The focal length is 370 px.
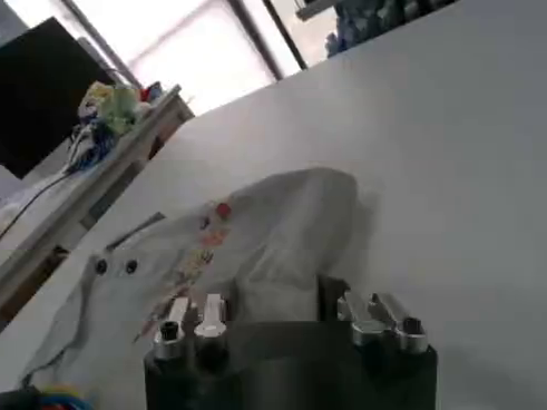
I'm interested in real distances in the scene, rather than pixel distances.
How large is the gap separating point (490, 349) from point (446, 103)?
8.09 inches

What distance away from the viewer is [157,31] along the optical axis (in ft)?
8.049

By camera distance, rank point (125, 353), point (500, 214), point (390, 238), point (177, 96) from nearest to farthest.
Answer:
point (500, 214), point (390, 238), point (125, 353), point (177, 96)

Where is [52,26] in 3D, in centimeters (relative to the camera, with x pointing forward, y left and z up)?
(131.8, 79.4, 64.3)

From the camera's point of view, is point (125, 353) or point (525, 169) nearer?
point (525, 169)

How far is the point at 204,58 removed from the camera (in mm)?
2463

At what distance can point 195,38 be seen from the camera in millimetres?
2369

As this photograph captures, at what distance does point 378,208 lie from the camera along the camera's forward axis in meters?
0.254

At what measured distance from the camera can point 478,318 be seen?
165 millimetres

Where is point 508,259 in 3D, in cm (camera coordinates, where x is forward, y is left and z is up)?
(17.7, -11.3, -2.6)

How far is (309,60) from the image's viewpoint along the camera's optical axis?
6.944 feet

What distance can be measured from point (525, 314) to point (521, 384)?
3.0 centimetres

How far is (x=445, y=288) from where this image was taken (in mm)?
184

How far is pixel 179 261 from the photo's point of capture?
0.322 m

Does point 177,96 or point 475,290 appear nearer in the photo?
point 475,290

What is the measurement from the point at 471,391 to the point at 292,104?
40.4cm

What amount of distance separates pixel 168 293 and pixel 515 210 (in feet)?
0.821

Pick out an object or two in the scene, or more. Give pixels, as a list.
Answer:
- shirt (244, 262)
